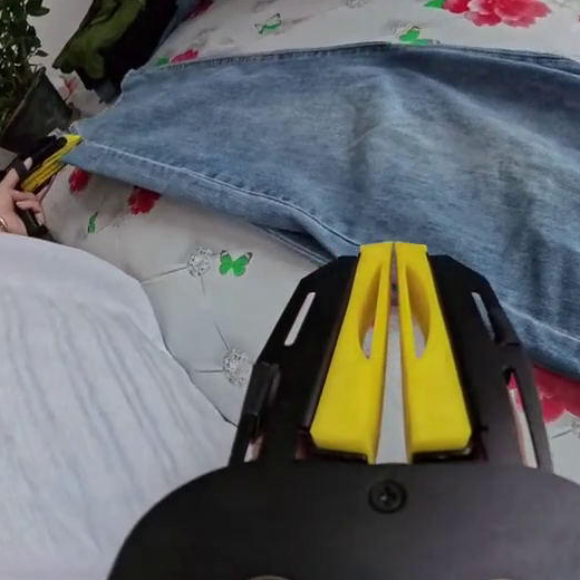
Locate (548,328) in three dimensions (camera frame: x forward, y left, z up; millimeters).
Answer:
(223, -235, -43)

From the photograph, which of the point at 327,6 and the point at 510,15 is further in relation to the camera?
the point at 327,6

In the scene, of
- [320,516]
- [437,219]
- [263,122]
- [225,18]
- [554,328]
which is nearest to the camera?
[320,516]

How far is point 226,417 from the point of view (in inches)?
15.18

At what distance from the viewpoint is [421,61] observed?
1.076 feet

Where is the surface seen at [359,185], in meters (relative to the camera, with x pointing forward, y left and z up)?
(0.338, -0.077, 0.119)

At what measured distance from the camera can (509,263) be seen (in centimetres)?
25.2

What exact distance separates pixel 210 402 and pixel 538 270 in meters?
0.41

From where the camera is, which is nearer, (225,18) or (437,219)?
(437,219)

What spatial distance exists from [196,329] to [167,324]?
0.197ft

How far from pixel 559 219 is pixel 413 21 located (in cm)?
42.2

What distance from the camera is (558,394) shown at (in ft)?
0.73

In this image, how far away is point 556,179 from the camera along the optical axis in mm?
229

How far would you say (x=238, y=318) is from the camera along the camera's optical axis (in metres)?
0.41

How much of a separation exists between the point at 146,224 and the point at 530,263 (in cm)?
58.2

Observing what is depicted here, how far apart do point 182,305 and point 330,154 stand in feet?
0.96

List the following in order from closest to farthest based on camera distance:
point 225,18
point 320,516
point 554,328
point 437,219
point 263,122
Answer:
point 320,516 < point 554,328 < point 437,219 < point 263,122 < point 225,18

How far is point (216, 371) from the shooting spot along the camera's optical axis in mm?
406

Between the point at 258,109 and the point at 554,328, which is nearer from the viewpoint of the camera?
the point at 554,328

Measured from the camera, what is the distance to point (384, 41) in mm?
364

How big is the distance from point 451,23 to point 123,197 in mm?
694

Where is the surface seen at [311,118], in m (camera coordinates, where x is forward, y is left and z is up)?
(0.394, -0.020, 0.235)

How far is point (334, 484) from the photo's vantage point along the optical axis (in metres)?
0.05
